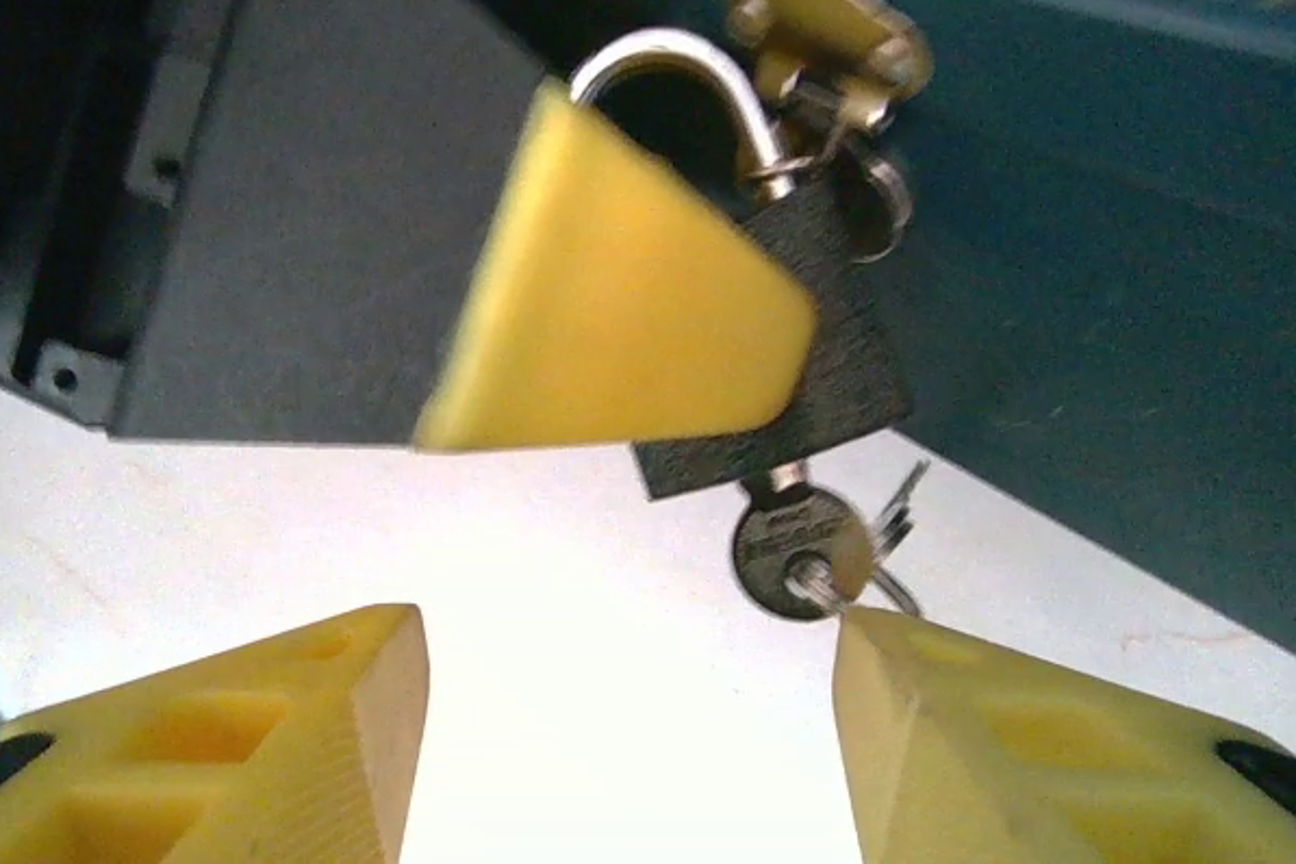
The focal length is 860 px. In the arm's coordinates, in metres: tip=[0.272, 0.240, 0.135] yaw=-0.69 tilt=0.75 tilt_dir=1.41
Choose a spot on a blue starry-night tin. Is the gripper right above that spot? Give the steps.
Blue starry-night tin: at (1101, 148)
Spot straight below the gripper: (845, 562)
Offset right in the picture ≈ 0.049 m
Offset up in the picture ≈ 0.049 m
Picture right, in the arm's axes = (cos(yaw), sin(yaw)) = (cos(-0.69), sin(-0.69)) = (0.771, -0.637)
Picture up, in the arm's axes = (-sin(yaw), cos(yaw)) = (0.637, 0.771)
Move = offset right · picture right + offset up · picture up = 0.049 · (0.771, -0.637) + 0.049 · (0.637, 0.771) = (0.069, 0.007) m
New position = tip + move = (0.272, 0.240) + (0.069, 0.007) = (0.341, 0.247) m
Length of the move = √(0.069² + 0.007²) = 0.069 m
Lined up (within 0.02 m)? 0.069 ≥ 0.02, so no
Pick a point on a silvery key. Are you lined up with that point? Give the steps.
Silvery key: at (795, 554)
Spot straight below the gripper: (845, 562)
Offset right in the picture ≈ 0.015 m (measured parallel to the ground, though from here the point appears left of the landing spot)
Offset up in the picture ≈ 0.010 m
Picture right, in the arm's axes = (cos(yaw), sin(yaw)) = (cos(-0.69), sin(-0.69)) = (0.771, -0.637)
Picture up, in the arm's axes = (-sin(yaw), cos(yaw)) = (0.637, 0.771)
Move = offset right · picture right + offset up · picture up = 0.015 · (0.771, -0.637) + 0.010 · (0.637, 0.771) = (0.018, -0.002) m
New position = tip + move = (0.272, 0.240) + (0.018, -0.002) = (0.290, 0.238) m
Length of the move = √(0.018² + (-0.002)²) = 0.018 m
Lined up (within 0.02 m)? 0.018 < 0.02, so yes
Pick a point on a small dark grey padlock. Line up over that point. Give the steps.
Small dark grey padlock: at (830, 354)
Spot straight below the gripper: (845, 562)
Offset right in the picture ≈ 0.022 m
Offset up in the picture ≈ 0.032 m
Picture right, in the arm's axes = (cos(yaw), sin(yaw)) = (cos(-0.69), sin(-0.69)) = (0.771, -0.637)
Picture up, in the arm's axes = (-sin(yaw), cos(yaw)) = (0.637, 0.771)
Move = offset right · picture right + offset up · picture up = 0.022 · (0.771, -0.637) + 0.032 · (0.637, 0.771) = (0.037, 0.011) m
New position = tip + move = (0.272, 0.240) + (0.037, 0.011) = (0.309, 0.251) m
Length of the move = √(0.037² + 0.011²) = 0.039 m
Already lined up (within 0.02 m)? 0.039 ≥ 0.02, so no
